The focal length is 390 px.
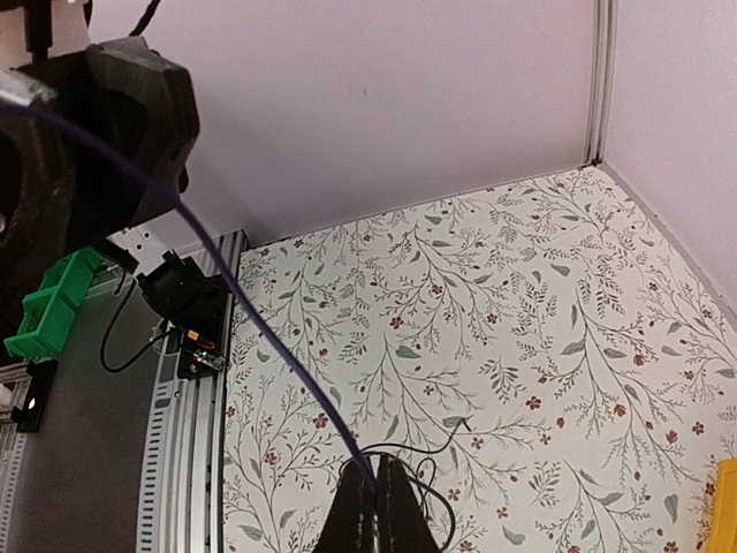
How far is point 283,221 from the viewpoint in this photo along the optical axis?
2.457 ft

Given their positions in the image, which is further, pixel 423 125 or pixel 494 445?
pixel 423 125

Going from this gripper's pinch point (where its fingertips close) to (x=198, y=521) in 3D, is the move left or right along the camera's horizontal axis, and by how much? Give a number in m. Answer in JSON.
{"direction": "left", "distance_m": 0.207}

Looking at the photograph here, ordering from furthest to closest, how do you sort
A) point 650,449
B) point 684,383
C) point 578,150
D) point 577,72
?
point 578,150
point 577,72
point 684,383
point 650,449

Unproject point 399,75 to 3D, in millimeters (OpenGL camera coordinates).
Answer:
(46, 316, -570)

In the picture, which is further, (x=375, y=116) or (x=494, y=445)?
(x=375, y=116)

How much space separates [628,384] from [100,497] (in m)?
0.717

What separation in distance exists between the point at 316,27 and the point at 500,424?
0.585 meters

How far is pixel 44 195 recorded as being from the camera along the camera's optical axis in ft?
0.278

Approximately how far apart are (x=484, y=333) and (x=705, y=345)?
312 mm

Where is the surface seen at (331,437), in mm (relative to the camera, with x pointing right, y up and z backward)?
(-45, -190, -430)

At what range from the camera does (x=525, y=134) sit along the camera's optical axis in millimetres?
667

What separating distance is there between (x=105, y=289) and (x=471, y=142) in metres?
0.812

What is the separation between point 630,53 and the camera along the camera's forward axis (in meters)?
0.484

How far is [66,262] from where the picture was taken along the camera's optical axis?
0.732 metres

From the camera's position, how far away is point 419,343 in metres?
0.491

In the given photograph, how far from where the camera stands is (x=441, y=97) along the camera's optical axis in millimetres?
605

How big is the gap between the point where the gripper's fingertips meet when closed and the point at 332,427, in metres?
0.369

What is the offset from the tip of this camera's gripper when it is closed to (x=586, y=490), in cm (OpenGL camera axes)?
(22.2, -17.0, -22.7)

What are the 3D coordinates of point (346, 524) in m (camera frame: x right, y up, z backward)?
(-0.005, -0.048, -0.065)

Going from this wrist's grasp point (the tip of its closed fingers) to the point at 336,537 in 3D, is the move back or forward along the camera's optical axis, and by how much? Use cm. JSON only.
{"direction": "back", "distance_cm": 3.3}

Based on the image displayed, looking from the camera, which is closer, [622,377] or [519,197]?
[622,377]

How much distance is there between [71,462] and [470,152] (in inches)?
34.53

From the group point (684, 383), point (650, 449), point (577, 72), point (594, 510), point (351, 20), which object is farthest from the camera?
point (577, 72)

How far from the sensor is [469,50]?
0.547m

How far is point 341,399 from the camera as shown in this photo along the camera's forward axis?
0.461 metres

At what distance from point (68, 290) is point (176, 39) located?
1.859ft
